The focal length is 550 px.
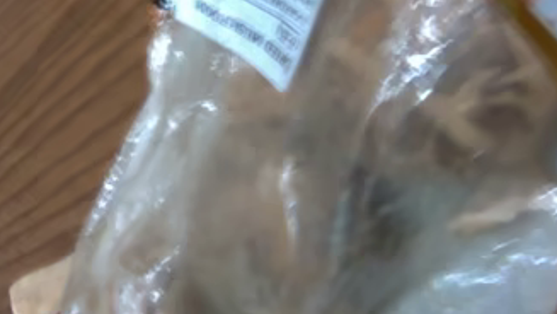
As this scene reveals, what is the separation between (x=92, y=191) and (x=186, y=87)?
6.0cm

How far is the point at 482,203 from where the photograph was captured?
0.102 metres

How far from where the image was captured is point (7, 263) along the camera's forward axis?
8.76 inches

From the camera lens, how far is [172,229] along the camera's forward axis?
0.145 metres

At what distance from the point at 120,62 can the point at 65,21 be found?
3.8 cm

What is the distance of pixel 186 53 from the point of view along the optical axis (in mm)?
147

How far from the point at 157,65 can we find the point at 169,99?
0.043ft

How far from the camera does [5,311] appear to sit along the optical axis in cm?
22.4

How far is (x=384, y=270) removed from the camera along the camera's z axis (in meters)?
0.115

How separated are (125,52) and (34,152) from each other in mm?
66

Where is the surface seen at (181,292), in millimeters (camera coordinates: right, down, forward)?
(-25, 34, 141)

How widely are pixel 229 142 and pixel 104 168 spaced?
0.200 ft

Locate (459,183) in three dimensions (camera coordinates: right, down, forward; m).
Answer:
(0.033, 0.005, 0.105)

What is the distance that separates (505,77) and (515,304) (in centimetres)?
3.9

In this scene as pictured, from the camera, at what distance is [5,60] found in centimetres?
22.3

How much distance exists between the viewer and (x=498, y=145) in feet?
0.327

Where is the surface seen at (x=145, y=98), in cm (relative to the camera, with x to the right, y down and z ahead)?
(-4.1, -1.8, 16.6)

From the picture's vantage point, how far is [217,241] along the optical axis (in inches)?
5.44
